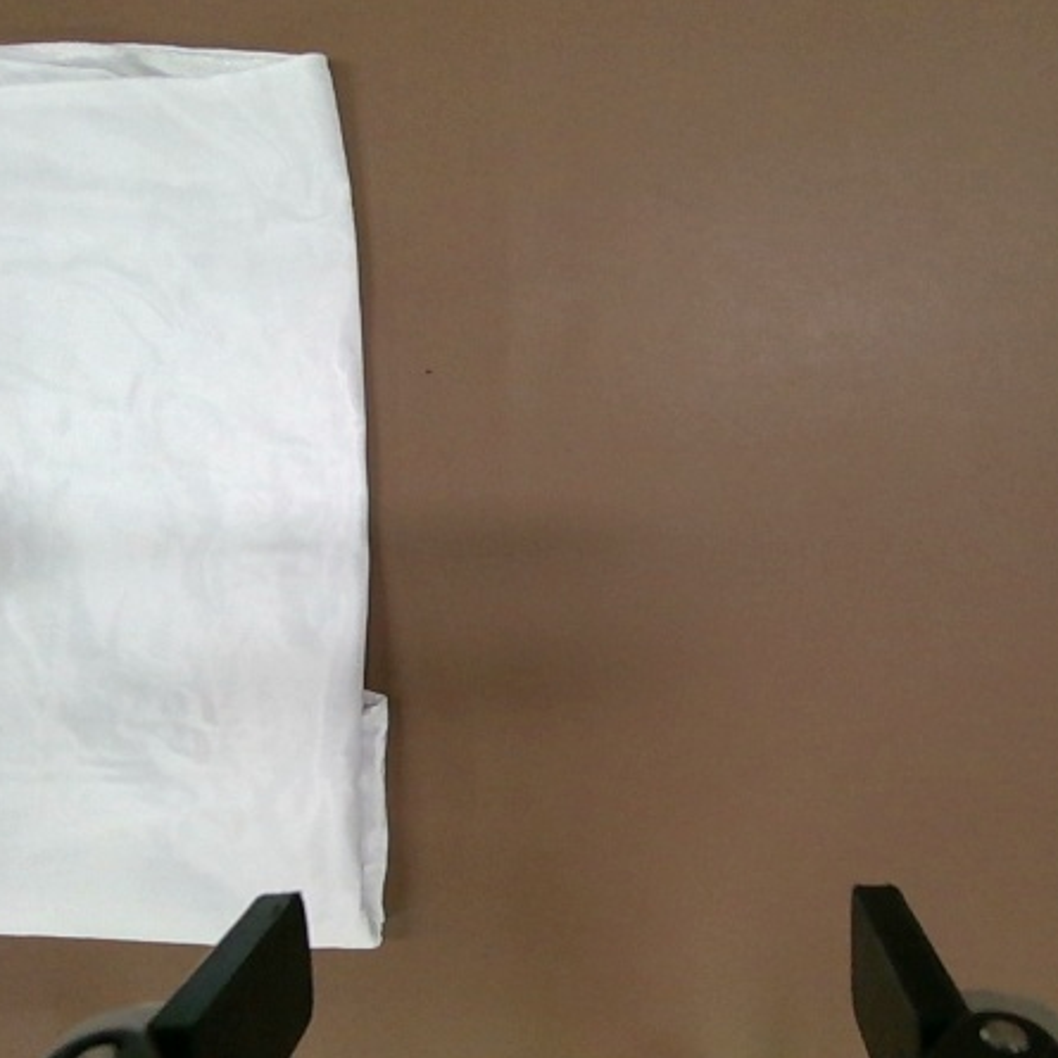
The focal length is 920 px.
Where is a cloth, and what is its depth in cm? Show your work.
Location: (115, 422)
Edges: (131, 46), (131, 940)
Span in pixels = 940 - 46 = 894 px
True span ≈ 60.1 cm
Distance = focal length × true span / span in pixels = 920 × 60.1 / 894 = 61.8 cm
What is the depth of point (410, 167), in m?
0.583
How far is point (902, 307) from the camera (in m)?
0.587
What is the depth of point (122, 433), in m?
0.607
